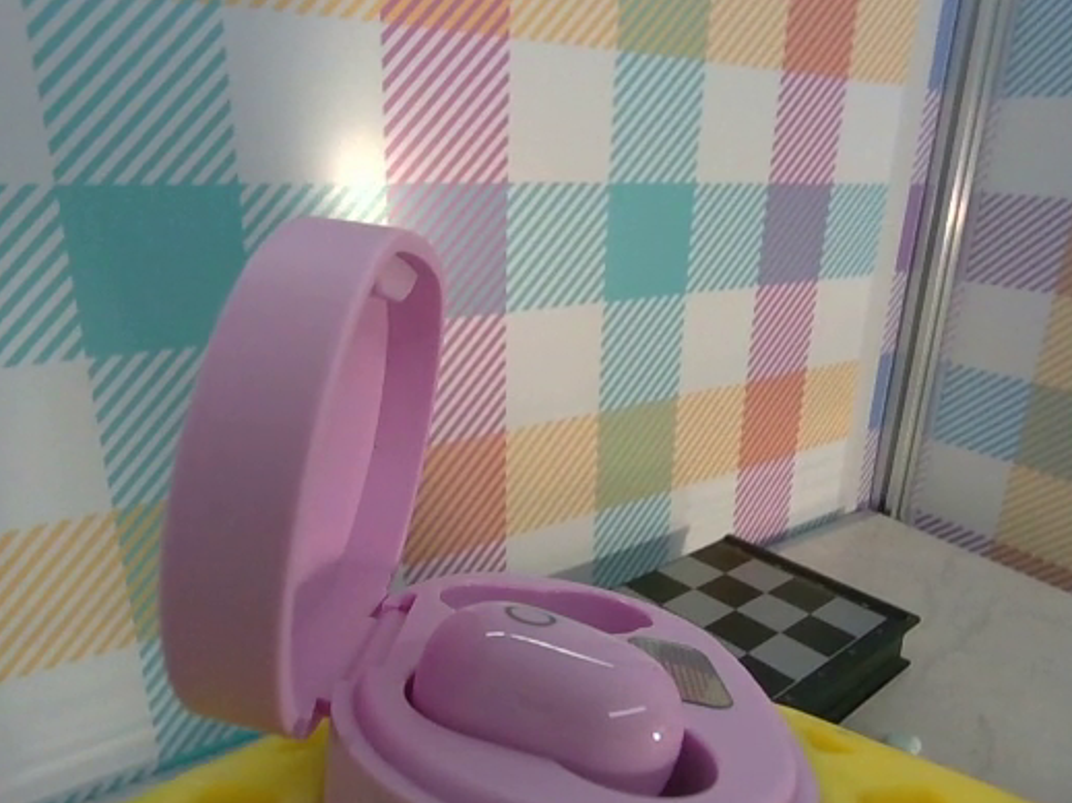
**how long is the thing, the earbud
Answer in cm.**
Around 2.1 centimetres long.

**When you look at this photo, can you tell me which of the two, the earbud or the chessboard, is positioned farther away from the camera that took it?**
Probably the chessboard.

